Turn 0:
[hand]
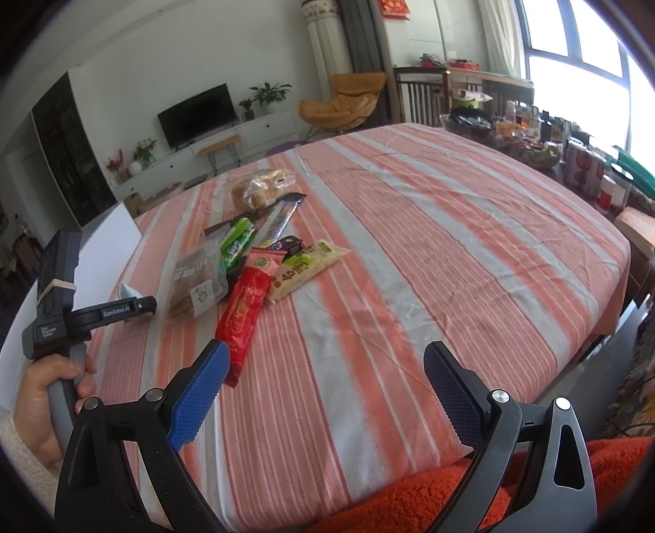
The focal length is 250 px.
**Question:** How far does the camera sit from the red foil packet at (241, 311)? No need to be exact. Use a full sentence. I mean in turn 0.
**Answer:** The z-distance from the camera to the red foil packet at (241, 311) is 216 mm.

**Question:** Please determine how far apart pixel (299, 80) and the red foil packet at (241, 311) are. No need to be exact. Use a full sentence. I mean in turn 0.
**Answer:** The straight-line distance between pixel (299, 80) and the red foil packet at (241, 311) is 3116 mm.

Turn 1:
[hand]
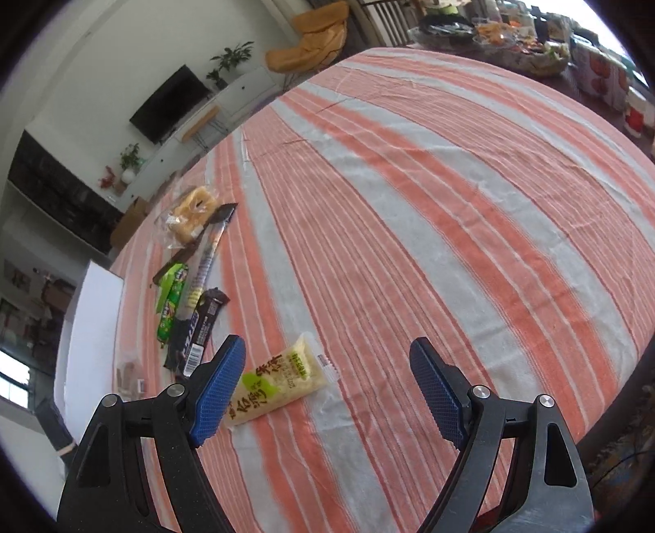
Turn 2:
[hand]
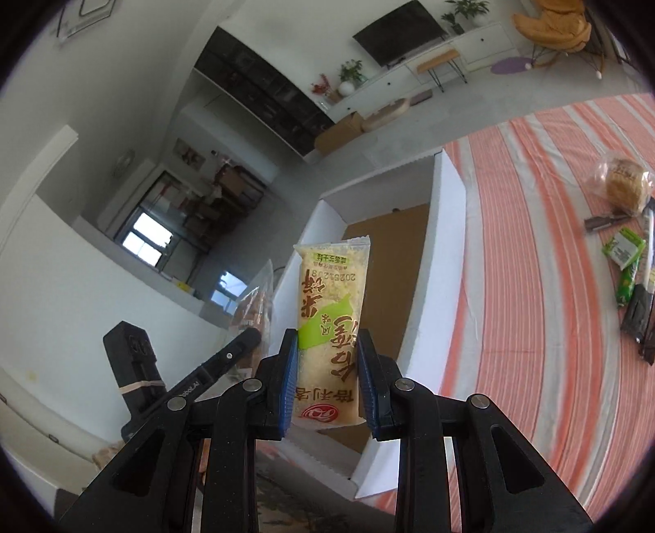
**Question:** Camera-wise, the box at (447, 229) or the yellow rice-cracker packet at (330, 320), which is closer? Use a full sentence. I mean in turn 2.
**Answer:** Looking at the box at (447, 229) and the yellow rice-cracker packet at (330, 320), what sits nearer the lens is the yellow rice-cracker packet.

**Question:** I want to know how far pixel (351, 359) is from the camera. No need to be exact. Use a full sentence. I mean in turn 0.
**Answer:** The camera sees pixel (351, 359) at a depth of 191 mm.

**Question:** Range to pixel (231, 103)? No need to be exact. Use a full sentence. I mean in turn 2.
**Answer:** Relative to the camera, pixel (231, 103) sits at a depth of 3771 mm.

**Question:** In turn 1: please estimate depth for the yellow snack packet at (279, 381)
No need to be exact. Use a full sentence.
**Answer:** Seen from the camera, the yellow snack packet at (279, 381) lies at a depth of 160 mm.

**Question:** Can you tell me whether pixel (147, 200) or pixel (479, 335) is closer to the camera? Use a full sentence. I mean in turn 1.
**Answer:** Between pixel (147, 200) and pixel (479, 335), the lens is nearest to pixel (479, 335).

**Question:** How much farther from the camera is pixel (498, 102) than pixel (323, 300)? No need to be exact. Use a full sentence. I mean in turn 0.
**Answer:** Taking pixel (323, 300) as the reference, pixel (498, 102) is farther away by 1670 mm.

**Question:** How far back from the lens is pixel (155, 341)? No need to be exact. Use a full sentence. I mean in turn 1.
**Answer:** The estimated depth of pixel (155, 341) from the camera is 283 mm.

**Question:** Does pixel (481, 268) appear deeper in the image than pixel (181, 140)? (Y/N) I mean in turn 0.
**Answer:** N

